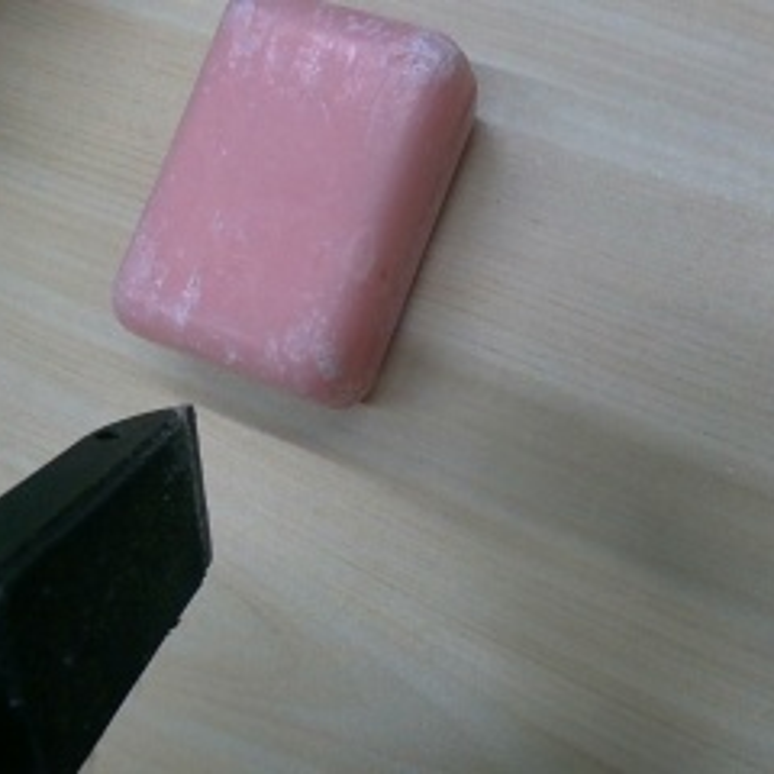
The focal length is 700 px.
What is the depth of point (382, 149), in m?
0.13
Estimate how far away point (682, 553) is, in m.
0.14
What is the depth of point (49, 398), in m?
0.17
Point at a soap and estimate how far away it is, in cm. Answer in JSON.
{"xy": [298, 195], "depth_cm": 13.3}
